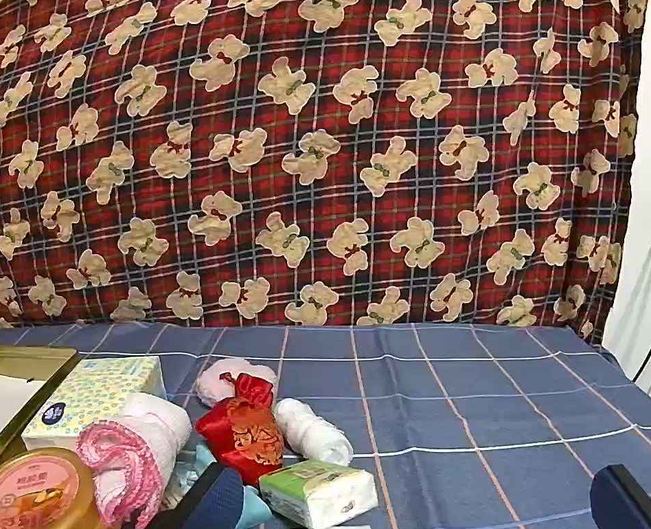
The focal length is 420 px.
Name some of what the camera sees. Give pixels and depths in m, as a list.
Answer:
- small green tissue pack (318,494): 0.213 m
- pink puff (213,385): 0.375 m
- white cloth roll (315,433): 0.302 m
- red pouch (243,433): 0.274 m

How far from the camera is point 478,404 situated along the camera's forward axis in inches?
15.39

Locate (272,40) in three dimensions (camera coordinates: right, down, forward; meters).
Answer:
(-0.082, -0.291, 0.493)

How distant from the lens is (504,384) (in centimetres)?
43.0

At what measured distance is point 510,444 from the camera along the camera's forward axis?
0.32 metres

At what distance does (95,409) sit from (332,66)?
18.58 inches

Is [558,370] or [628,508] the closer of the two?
[628,508]

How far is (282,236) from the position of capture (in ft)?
1.91

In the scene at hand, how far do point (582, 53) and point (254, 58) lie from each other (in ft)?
1.57

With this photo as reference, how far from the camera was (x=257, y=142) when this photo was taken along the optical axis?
0.54 metres

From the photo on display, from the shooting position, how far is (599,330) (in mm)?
590

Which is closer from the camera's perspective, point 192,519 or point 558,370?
point 192,519

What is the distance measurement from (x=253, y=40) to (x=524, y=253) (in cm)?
48.8

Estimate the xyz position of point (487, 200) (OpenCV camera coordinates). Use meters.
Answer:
(0.223, -0.096, 0.563)

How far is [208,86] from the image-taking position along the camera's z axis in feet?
1.66

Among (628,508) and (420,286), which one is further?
(420,286)

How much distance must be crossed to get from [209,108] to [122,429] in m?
0.43

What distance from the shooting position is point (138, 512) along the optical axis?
0.20 m
